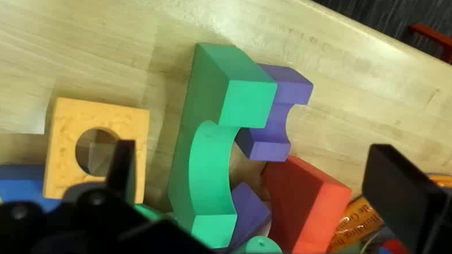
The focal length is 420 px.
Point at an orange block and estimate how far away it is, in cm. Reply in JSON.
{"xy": [310, 197], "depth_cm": 36.0}
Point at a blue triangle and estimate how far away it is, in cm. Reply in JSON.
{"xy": [18, 178], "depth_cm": 32.8}
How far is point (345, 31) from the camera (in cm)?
37.9
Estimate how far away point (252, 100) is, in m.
0.29
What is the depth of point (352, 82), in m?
0.41
